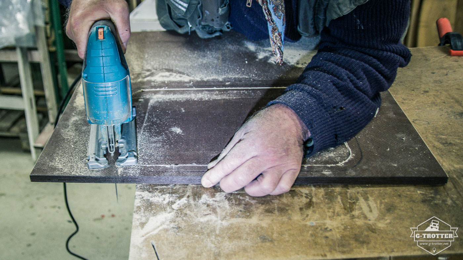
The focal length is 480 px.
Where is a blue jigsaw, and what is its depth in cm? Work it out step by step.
Position in the image: (108, 98)
Edges: (101, 20), (118, 165)
Size in the image = √((118 - 101)² + (165 - 20)²) = 146 px
Physical size ≈ 20.0 cm
Distance = focal length × physical size / size in the image = 480 × 20.0 / 146 = 65.8 cm
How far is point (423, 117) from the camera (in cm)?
81.5
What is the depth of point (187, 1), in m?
0.893
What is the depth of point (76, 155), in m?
0.706
